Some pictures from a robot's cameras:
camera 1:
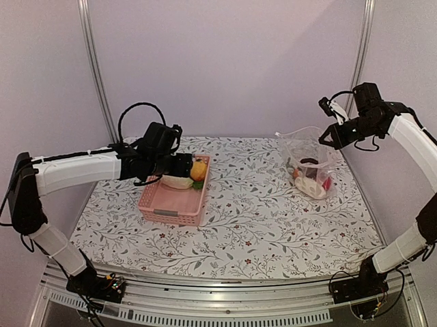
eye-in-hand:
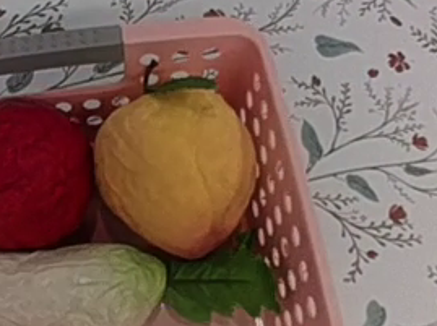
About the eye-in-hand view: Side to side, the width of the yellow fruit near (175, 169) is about 6.9 cm.
